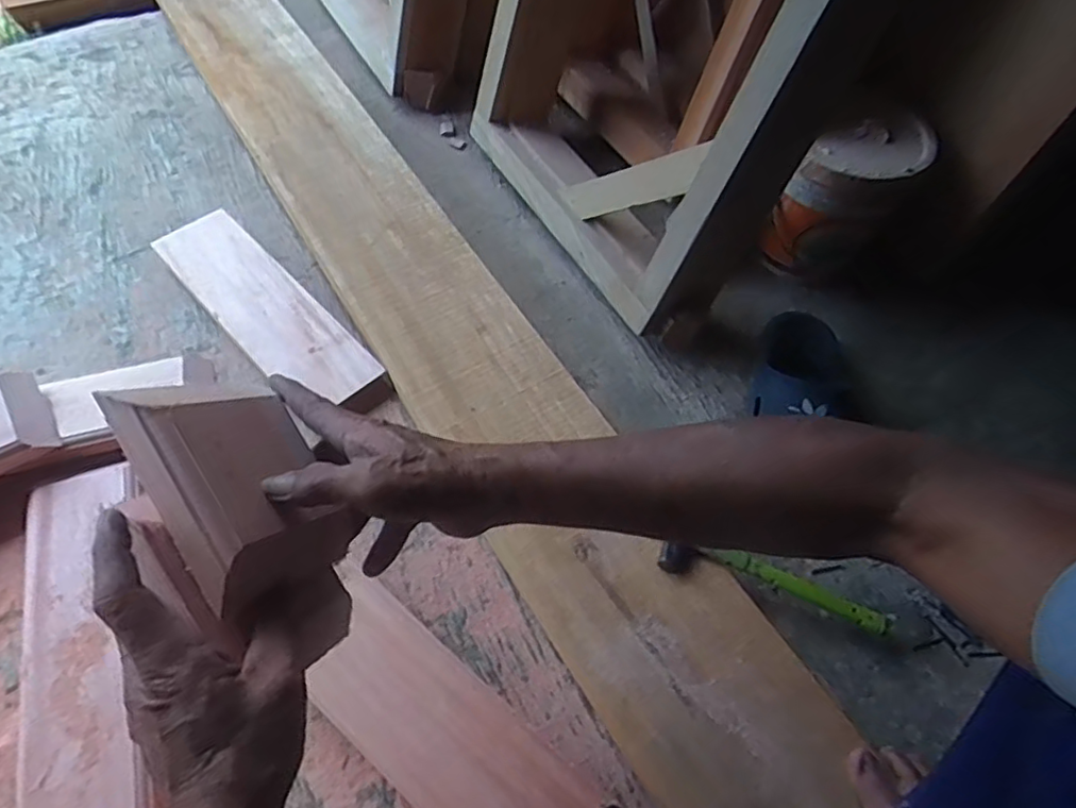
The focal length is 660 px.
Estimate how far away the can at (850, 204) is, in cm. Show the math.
Opposite edges: (908, 111), (774, 268)
True span ≈ 28.0 cm
Span in pixels = √((908 - 774)² + (268 - 111)²) = 206 px
Depth = focal length · true span / span in pixels = 660 · 28.0 / 206 = 89.7 cm
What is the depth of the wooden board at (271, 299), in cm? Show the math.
Opposite edges: (180, 227), (365, 411)
True span ≈ 34.6 cm
Span in pixels = √((365 - 180)² + (411 - 227)²) = 261 px
Depth = focal length · true span / span in pixels = 660 · 34.6 / 261 = 87.5 cm
